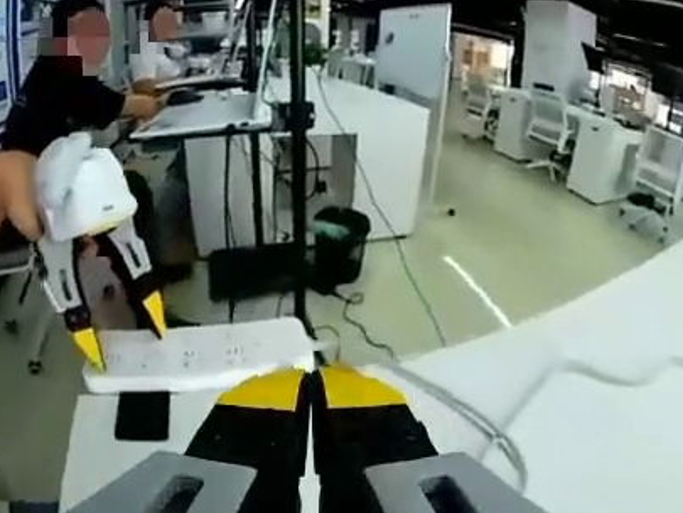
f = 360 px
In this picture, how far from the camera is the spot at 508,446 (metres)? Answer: Roughly 0.252 metres
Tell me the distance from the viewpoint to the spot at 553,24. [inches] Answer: Roughly 155.7 inches
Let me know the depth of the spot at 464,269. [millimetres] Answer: Roughly 1822 millimetres
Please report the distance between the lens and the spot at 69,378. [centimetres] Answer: Roughly 101.8 centimetres
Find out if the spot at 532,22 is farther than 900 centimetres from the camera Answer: No
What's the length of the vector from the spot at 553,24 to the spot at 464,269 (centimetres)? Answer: Roughly 498.9 centimetres
